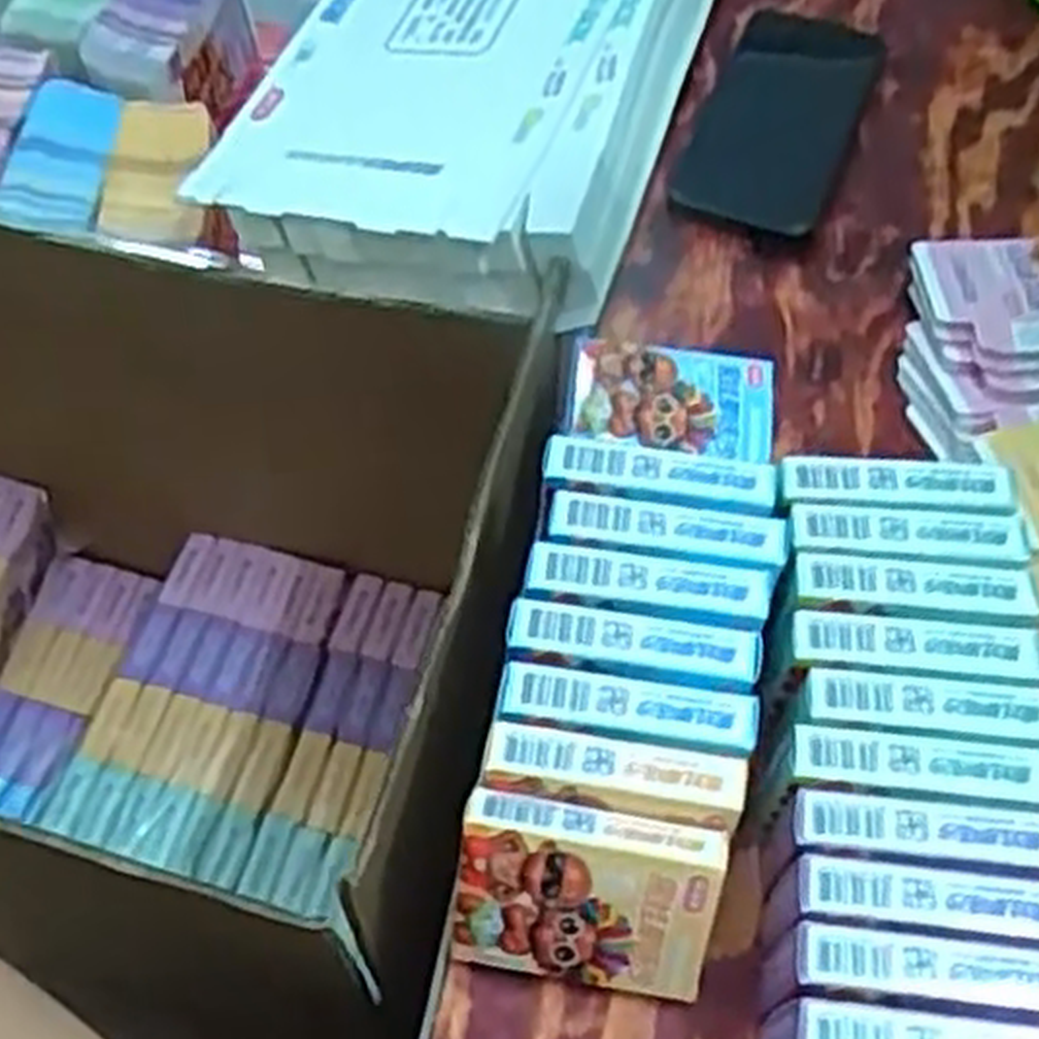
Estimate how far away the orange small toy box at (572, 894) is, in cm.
46.4
